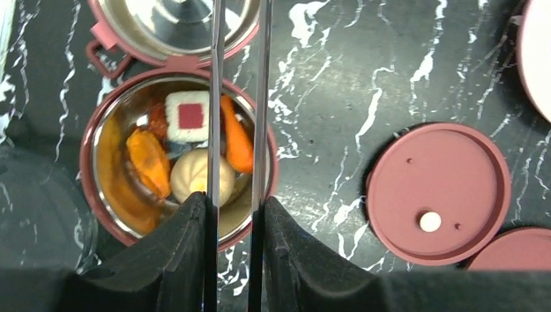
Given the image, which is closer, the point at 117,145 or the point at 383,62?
the point at 117,145

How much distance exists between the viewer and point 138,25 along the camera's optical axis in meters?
0.328

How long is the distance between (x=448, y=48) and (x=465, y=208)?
0.528 ft

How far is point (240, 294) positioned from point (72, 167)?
215mm

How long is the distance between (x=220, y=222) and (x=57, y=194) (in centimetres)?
17.0

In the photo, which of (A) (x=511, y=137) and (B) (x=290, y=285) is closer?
(B) (x=290, y=285)

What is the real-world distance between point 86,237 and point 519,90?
45.3cm

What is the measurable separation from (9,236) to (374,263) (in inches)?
14.78

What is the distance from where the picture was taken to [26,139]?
0.346m

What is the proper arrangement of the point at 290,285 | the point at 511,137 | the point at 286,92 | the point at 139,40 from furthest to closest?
the point at 511,137, the point at 286,92, the point at 139,40, the point at 290,285

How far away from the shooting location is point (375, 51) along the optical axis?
370mm

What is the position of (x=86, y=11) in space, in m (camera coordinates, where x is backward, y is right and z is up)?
(-0.332, -0.173, 0.133)

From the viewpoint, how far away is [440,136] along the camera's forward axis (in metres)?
0.390

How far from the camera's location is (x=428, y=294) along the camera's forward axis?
34 millimetres

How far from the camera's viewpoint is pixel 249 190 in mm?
337

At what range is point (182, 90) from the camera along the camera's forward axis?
30.6cm

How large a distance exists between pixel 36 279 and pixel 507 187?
1.456ft

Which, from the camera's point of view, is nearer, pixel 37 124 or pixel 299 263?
pixel 299 263

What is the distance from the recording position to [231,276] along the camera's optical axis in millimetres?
395

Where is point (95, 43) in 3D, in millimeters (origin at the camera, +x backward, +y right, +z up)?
(-330, -163, 102)

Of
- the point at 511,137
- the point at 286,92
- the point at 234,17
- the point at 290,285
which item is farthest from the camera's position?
the point at 511,137

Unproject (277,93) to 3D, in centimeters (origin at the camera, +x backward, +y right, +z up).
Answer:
(-36.7, 0.1, 5.9)

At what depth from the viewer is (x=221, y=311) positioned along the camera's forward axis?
1.317 ft
